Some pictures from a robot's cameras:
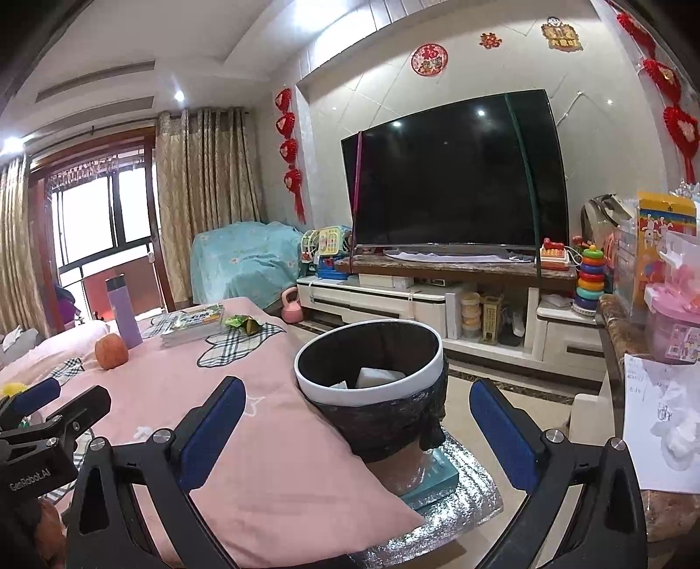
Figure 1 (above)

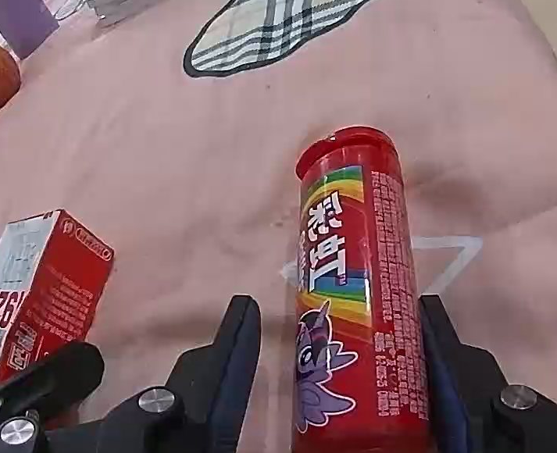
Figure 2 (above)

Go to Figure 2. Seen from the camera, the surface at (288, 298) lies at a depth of 14.3 cm.
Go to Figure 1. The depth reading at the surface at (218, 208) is 235.8 cm.
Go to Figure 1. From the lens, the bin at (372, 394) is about 27.0 cm away.
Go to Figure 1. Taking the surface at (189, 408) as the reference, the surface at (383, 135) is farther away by 95.4 cm.
